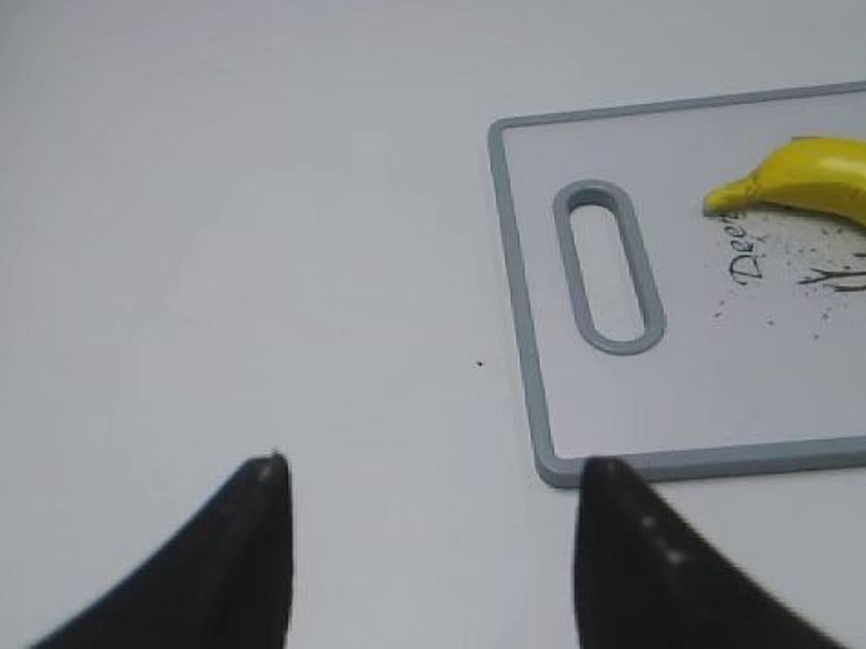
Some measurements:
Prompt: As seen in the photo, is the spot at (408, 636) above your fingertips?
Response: no

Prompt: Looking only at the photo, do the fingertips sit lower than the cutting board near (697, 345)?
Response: yes

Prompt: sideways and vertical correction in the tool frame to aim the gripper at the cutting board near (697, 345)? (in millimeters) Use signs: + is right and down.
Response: +121, +91

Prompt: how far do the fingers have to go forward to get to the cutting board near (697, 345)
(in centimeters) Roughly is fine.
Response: 26

